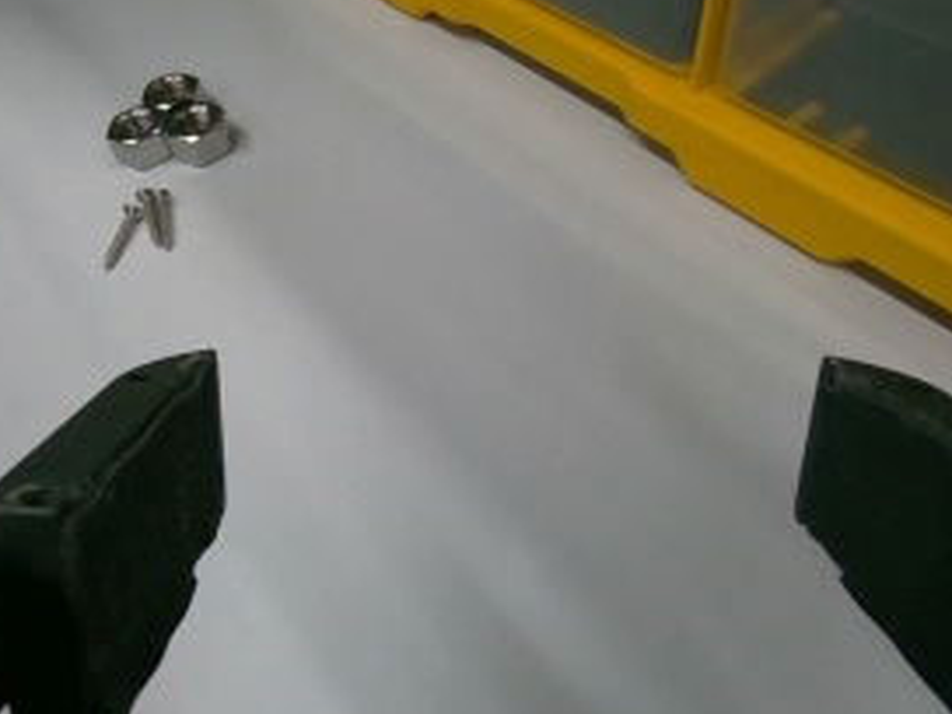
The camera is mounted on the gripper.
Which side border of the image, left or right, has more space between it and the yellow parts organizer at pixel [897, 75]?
left
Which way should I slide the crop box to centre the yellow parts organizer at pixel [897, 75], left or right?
right
